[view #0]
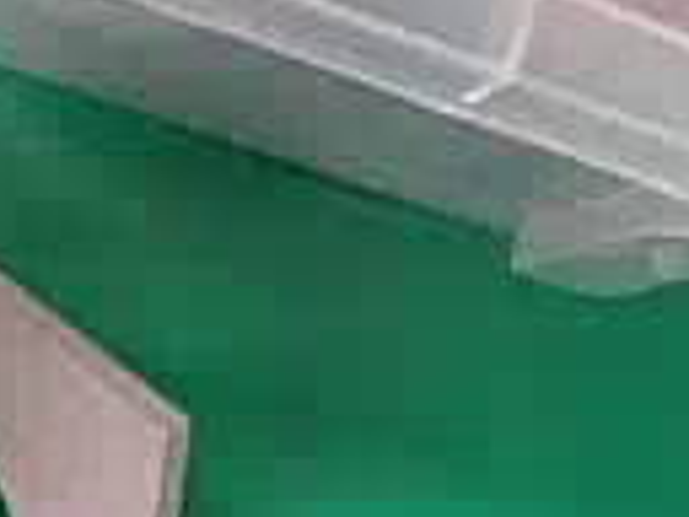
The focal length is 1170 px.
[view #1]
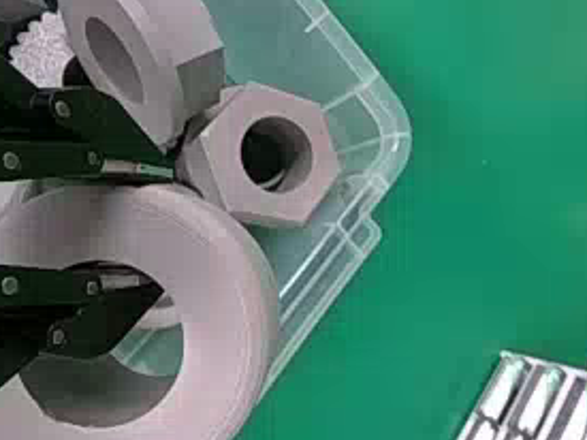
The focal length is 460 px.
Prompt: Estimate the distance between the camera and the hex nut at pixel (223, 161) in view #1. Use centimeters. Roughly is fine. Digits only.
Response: 29

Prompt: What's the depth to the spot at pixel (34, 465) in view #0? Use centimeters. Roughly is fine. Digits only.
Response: 15

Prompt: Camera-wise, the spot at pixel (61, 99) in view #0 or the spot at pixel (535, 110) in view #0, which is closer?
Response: spot at pixel (535, 110) in view #0

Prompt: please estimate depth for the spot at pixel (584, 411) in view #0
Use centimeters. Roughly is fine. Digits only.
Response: 28

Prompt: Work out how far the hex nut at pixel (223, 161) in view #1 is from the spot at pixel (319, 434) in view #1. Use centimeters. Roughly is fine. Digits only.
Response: 28

